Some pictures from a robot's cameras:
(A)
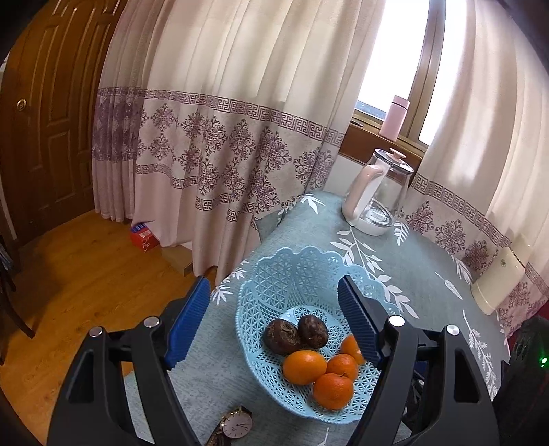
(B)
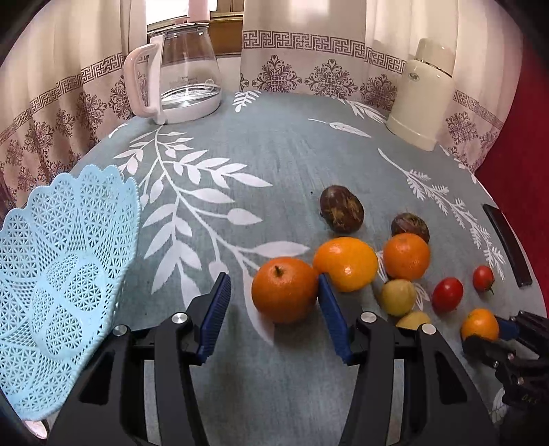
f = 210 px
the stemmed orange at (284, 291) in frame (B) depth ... 10.6 cm
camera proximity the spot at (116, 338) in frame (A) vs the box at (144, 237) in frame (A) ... the spot at (116, 338) in frame (A)
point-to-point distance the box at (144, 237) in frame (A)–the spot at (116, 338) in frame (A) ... 126.5 cm
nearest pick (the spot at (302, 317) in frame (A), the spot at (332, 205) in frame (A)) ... the spot at (302, 317) in frame (A)
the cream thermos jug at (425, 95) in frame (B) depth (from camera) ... 26.9 cm
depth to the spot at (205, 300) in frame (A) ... 10.6 cm
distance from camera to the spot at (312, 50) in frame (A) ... 49.0 cm
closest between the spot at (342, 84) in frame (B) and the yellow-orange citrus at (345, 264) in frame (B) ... the yellow-orange citrus at (345, 264) in frame (B)
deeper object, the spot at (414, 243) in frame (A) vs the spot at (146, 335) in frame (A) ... the spot at (414, 243) in frame (A)
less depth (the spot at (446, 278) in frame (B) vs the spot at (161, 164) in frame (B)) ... the spot at (446, 278) in frame (B)
